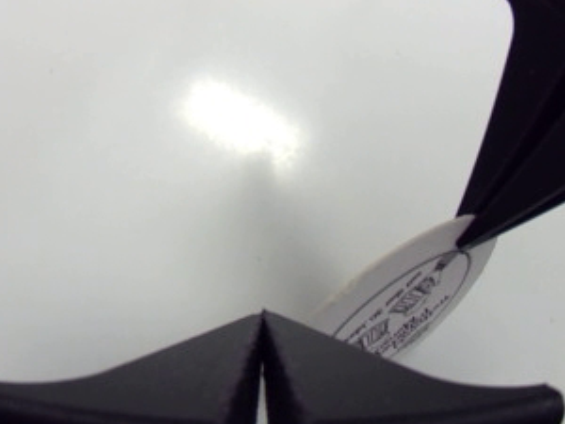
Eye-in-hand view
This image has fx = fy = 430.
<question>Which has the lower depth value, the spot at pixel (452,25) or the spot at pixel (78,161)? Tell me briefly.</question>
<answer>the spot at pixel (78,161)</answer>
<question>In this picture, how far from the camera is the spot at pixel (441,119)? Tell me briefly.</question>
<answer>The depth is 256 millimeters.</answer>
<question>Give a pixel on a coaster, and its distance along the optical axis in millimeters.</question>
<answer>(402,296), 129 millimeters</answer>
